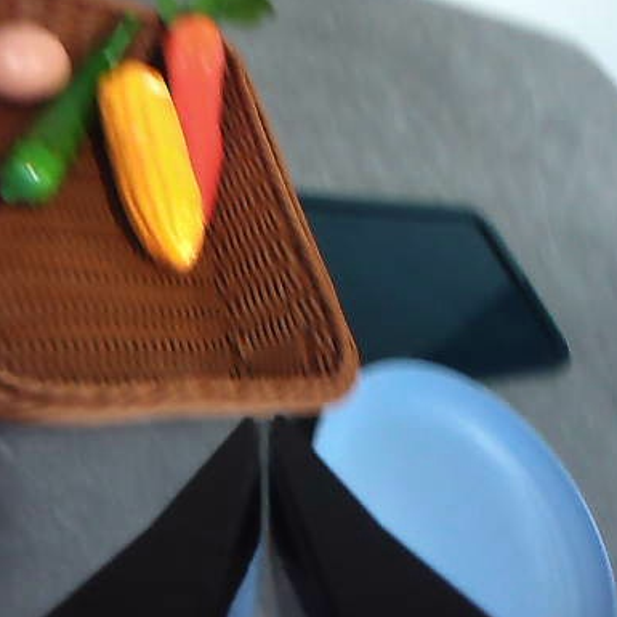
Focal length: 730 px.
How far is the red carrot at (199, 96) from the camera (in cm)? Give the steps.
True size ~ 13.5 cm
Endpoints: (191, 13), (211, 217)
Apparent size = sqrt((211 - 191)**2 + (217 - 13)**2) = 205 px
Depth = focal length * true size / apparent size = 730 * 13.5 / 205 = 48.1 cm
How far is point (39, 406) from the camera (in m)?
0.274
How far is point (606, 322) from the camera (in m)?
0.645
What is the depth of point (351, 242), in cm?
53.1
